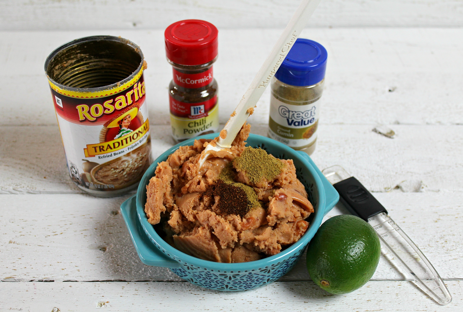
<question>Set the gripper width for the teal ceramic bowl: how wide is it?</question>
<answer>Best guess: 0.148 meters.</answer>
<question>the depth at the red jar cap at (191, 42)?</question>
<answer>Estimated at 0.519 meters.</answer>
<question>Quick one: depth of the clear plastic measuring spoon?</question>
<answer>0.509 meters, roughly.</answer>
